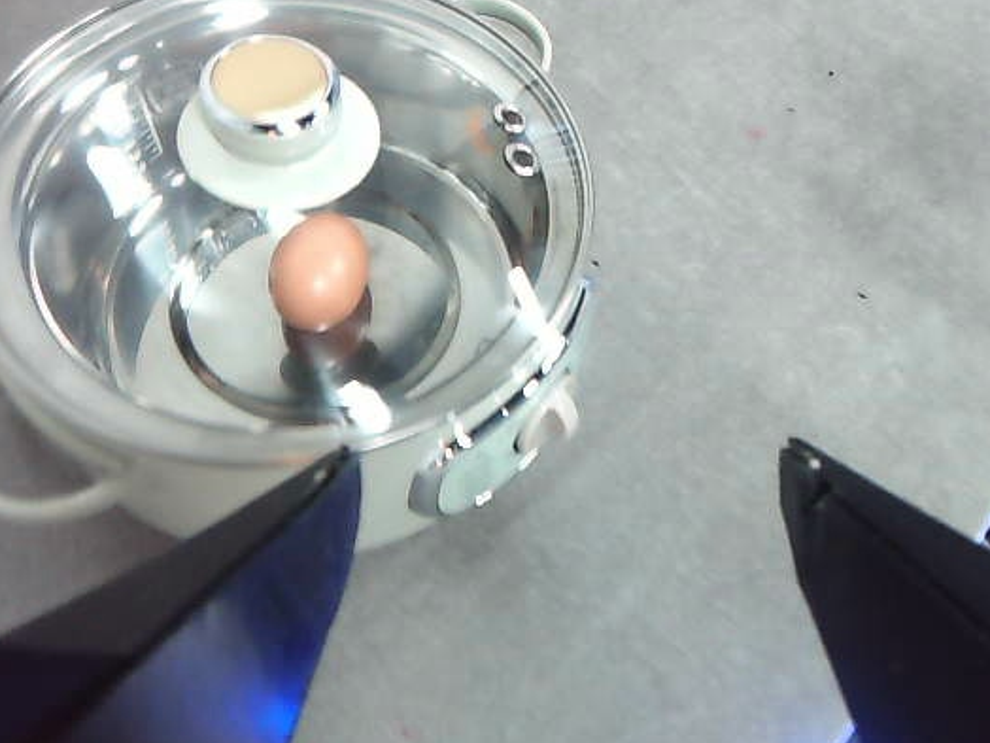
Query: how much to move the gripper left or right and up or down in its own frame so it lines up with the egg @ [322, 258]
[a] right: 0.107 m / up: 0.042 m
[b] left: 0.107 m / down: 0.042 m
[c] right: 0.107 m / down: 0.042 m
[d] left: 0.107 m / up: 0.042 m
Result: b
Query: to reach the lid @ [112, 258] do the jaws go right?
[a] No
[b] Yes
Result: a
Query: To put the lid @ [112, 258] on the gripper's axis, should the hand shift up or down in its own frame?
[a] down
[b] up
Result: a
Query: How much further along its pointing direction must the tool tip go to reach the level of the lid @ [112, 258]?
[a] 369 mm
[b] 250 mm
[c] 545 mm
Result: b
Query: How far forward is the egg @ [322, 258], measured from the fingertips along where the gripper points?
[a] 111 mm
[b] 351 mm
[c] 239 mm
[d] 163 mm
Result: c
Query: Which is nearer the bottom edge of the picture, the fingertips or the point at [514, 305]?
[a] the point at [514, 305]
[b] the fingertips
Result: b
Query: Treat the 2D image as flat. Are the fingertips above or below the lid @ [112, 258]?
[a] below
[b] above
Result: a
